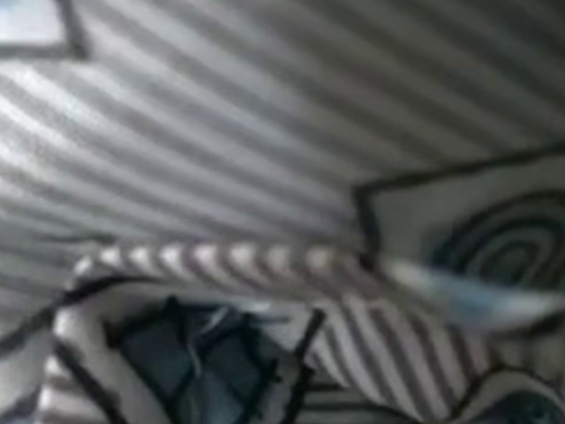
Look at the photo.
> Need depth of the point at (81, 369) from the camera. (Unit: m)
0.056 m
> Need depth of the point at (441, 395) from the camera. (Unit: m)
0.067 m
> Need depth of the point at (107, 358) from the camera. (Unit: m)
0.058 m
